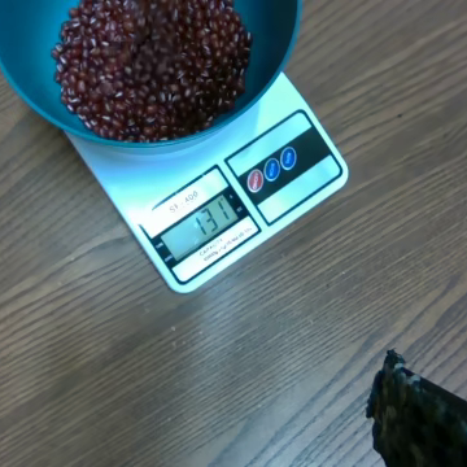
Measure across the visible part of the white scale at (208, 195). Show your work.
Physical size ≈ 15.1 cm
Edge pixels: (124, 218), (302, 99)
Size in pixels = √((302 - 124)² + (218 - 99)²) = 214 px
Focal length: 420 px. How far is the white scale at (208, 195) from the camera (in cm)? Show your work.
Depth = focal length × physical size / size in pixels = 420 × 15.1 / 214 = 29.6 cm
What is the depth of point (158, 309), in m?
0.299
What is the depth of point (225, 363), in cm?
29.5
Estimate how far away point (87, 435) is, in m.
0.288
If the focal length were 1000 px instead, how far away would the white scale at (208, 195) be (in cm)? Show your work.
Depth = focal length × physical size / size in pixels = 1000 × 15.1 / 214 = 70.6 cm
